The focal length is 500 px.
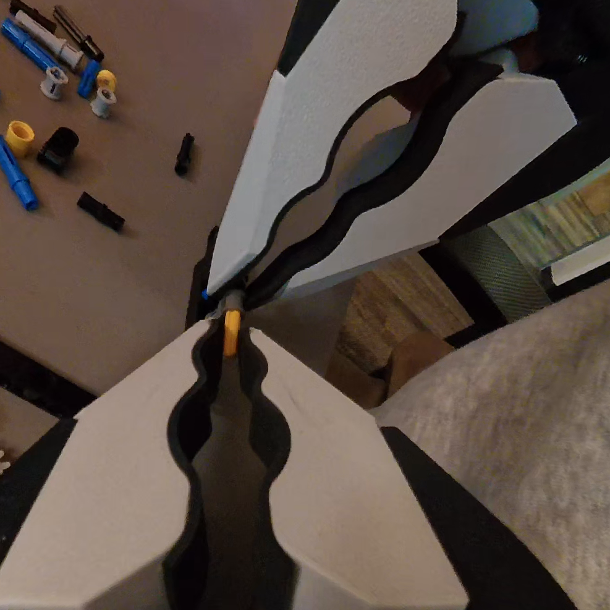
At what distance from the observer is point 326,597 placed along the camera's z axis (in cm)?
6.3

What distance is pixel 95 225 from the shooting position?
167 millimetres

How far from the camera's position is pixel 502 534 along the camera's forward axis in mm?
74

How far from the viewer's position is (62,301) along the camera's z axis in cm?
14.4

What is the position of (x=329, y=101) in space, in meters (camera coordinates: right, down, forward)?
(0.004, -0.047, 0.130)

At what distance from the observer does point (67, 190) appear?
0.543 feet

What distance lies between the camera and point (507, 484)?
13.4cm

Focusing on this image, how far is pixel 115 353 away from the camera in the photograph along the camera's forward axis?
0.486 feet

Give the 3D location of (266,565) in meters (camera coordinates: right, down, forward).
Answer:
(-0.013, 0.084, 0.149)

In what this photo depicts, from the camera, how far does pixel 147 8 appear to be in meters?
0.248

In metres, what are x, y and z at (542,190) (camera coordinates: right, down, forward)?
(0.061, -0.028, 0.148)

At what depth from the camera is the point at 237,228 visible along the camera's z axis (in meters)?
0.146
